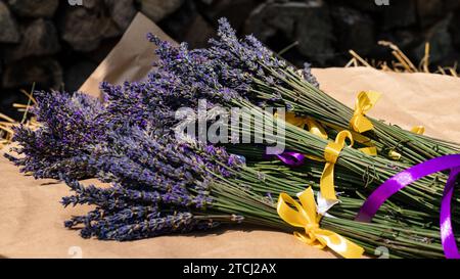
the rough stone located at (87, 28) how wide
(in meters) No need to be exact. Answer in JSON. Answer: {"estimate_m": 0.1}
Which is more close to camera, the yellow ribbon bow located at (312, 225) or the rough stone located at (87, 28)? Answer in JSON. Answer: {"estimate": "yellow ribbon bow"}
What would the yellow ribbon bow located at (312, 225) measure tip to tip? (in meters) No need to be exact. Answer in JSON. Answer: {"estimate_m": 0.1}
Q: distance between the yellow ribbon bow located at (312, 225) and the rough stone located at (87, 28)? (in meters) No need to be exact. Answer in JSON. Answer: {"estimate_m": 0.9}
